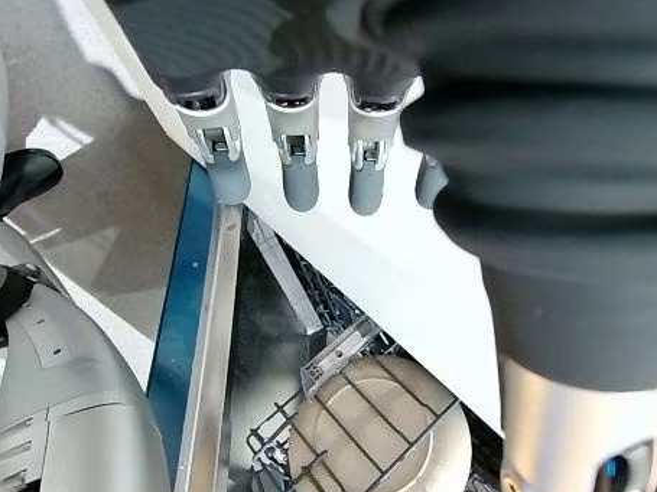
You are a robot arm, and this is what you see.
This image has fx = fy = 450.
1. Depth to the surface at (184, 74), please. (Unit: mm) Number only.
98
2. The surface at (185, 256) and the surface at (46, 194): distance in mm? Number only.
376
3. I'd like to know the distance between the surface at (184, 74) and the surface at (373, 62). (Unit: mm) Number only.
39
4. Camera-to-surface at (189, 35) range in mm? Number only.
85
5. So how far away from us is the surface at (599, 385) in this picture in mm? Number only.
66
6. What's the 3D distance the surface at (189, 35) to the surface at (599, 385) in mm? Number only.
89
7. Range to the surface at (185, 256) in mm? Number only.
567
